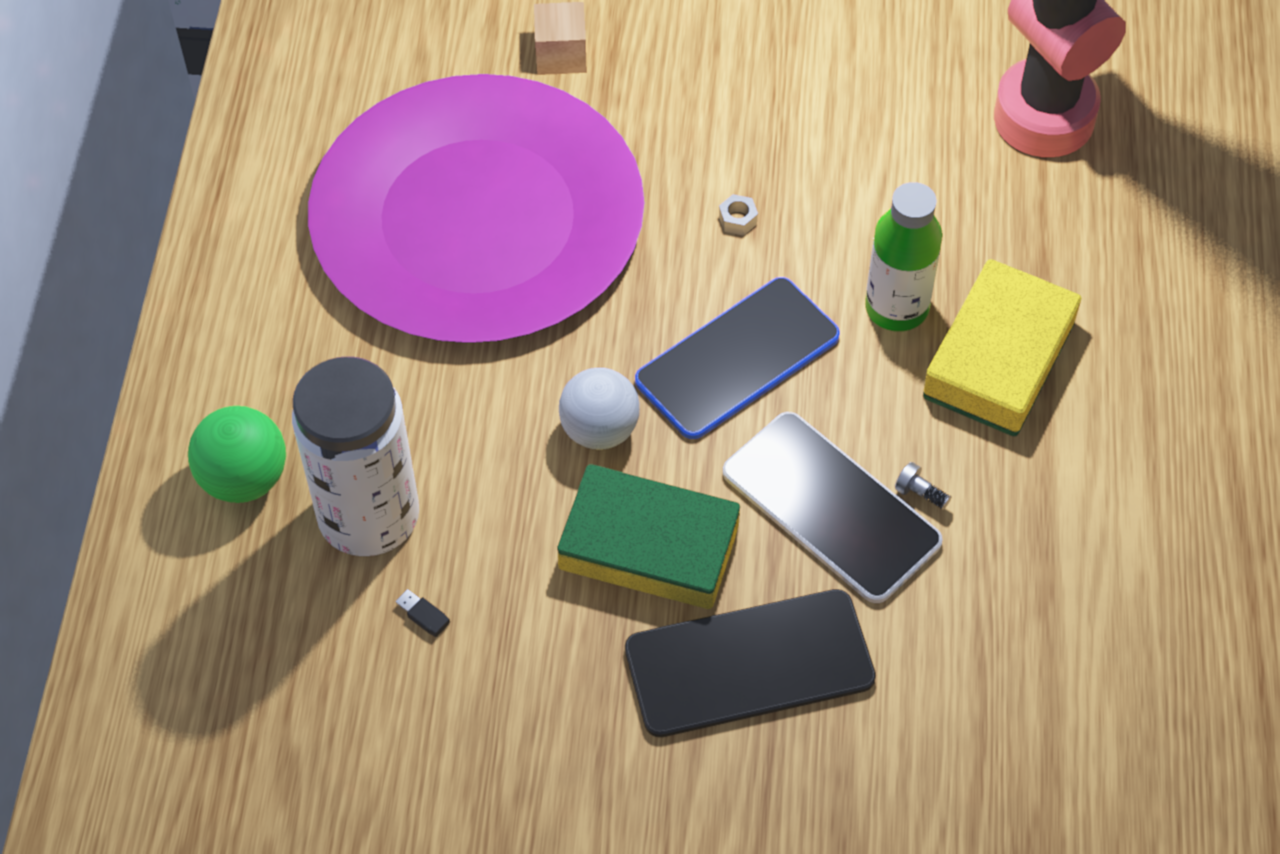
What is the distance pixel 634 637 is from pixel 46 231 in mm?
726

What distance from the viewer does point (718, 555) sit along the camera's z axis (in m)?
1.490

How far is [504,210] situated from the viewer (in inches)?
65.91

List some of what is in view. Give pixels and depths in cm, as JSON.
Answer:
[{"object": "ball", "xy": [599, 408], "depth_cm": 152.4}]

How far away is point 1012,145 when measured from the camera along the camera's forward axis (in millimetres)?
1704

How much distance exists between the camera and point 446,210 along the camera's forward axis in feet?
5.493

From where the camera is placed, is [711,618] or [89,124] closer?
[711,618]

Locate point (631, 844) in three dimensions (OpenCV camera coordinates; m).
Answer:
(-0.005, 0.265, 1.413)

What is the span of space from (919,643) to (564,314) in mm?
351

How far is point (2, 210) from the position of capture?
1791mm

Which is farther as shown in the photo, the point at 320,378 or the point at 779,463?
the point at 779,463

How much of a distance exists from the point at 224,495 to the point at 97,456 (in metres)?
0.635

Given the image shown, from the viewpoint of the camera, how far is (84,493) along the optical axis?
2071 mm

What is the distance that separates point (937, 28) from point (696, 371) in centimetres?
38.5

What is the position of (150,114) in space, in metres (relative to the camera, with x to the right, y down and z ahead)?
(-0.482, -0.307, 2.191)

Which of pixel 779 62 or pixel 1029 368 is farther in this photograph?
pixel 779 62

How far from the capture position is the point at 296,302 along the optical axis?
1.635 metres

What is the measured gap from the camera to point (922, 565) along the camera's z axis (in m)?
1.516
